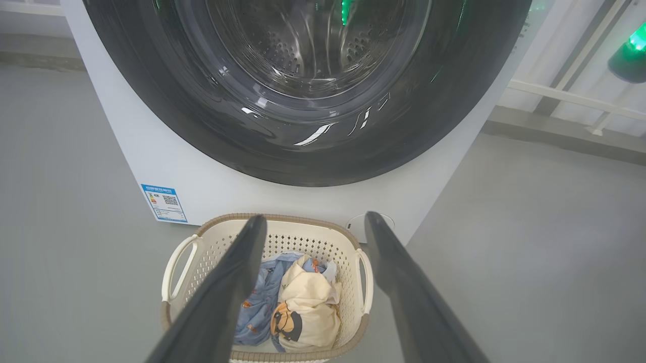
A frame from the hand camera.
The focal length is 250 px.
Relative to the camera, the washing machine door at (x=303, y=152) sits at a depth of 37.7 cm.
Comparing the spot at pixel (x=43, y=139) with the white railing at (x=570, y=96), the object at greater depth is the white railing at (x=570, y=96).
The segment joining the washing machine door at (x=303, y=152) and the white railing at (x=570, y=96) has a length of 149.8 cm.
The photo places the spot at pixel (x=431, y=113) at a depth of 31.9 cm.
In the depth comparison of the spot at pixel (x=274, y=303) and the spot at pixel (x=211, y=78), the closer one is the spot at pixel (x=211, y=78).
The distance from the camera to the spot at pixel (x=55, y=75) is 98.2 cm.
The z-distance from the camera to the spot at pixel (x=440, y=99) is 30.8 cm.
